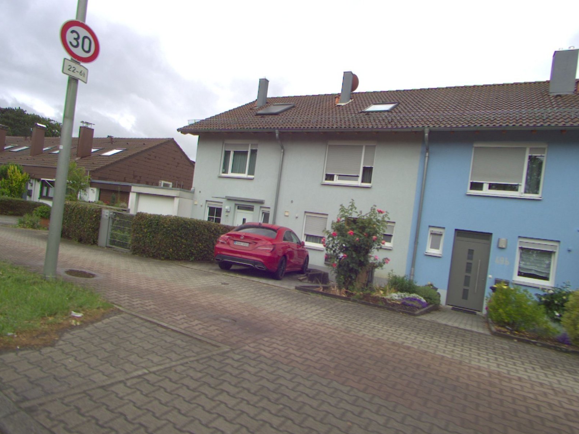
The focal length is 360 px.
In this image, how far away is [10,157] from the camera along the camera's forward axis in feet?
88.8

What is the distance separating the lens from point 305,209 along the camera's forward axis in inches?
554

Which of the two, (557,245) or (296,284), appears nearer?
(296,284)

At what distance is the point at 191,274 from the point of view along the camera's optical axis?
25.1ft

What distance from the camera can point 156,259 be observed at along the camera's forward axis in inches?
368

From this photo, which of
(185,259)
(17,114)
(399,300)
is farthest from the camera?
(17,114)

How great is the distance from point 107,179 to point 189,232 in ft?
47.9

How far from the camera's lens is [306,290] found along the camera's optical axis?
7.42 meters

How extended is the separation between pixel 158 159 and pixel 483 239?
68.4 feet

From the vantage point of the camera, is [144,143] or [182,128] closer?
[182,128]

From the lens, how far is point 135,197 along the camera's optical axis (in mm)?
17628

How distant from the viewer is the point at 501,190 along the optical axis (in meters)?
11.0

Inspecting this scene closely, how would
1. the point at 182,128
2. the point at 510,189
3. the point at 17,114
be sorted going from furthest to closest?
1. the point at 17,114
2. the point at 182,128
3. the point at 510,189

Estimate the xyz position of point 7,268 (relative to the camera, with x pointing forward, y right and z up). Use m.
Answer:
(5.94, -4.70, -0.82)

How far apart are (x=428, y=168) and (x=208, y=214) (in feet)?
31.9

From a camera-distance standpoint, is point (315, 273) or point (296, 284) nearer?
point (296, 284)

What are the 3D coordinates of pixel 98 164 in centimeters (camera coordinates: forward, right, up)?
(2180, -1159, 309)

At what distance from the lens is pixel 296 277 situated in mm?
10838

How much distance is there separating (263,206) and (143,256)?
21.1 feet

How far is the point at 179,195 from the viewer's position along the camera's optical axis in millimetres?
16092

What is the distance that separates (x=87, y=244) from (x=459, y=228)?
37.5 ft

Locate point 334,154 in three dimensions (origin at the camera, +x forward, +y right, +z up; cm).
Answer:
(1372, 172, 230)

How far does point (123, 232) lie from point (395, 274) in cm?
947
